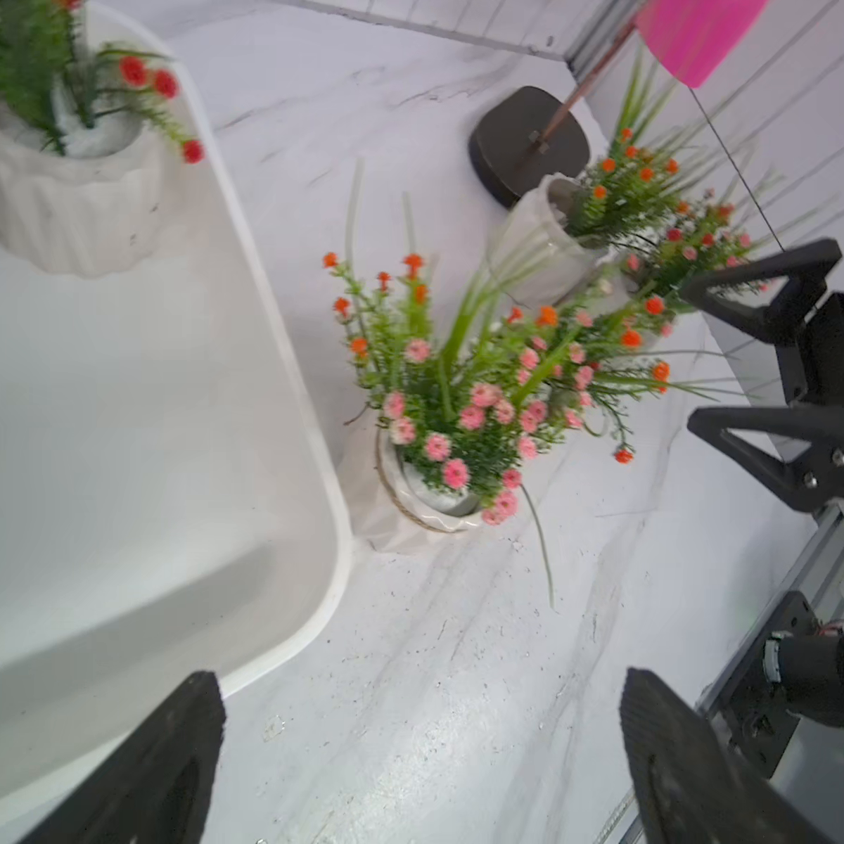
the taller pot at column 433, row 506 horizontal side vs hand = right
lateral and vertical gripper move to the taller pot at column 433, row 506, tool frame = right 1.1 cm, then down 6.5 cm
